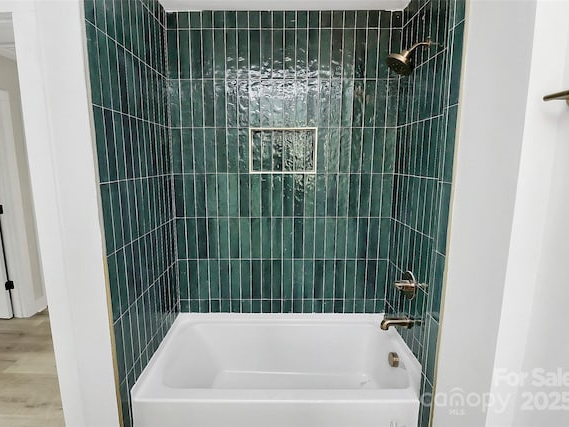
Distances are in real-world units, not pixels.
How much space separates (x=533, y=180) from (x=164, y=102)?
1678 millimetres

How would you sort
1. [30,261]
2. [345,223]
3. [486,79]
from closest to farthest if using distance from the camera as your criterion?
[486,79]
[345,223]
[30,261]

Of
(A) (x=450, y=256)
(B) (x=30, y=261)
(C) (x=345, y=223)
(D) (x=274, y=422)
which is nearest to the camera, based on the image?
(A) (x=450, y=256)

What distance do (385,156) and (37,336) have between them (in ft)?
9.91

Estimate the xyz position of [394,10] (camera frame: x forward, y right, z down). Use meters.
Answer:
(1.80, 0.59, -1.09)

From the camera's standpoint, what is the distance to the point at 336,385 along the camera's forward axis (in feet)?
6.51

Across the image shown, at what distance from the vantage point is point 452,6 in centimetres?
118

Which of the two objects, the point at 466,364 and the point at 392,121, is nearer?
the point at 466,364

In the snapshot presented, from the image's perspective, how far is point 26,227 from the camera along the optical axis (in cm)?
300

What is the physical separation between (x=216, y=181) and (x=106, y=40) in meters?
0.91

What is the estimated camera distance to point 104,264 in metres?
1.12

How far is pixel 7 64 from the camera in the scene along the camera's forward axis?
2814 mm

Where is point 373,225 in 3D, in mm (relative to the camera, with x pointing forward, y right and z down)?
(1999, 531, 71)

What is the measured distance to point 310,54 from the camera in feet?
5.97

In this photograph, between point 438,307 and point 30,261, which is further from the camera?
point 30,261

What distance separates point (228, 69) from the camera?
72.1 inches

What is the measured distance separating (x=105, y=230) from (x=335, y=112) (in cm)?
132

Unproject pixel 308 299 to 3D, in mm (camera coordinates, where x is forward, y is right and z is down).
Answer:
(2076, 148, 536)

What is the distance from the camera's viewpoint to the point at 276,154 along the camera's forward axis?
1.90 meters

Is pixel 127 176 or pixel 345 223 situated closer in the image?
pixel 127 176

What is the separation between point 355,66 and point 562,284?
1439 millimetres

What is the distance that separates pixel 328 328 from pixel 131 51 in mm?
1770

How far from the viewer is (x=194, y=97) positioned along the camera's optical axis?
1.85 meters
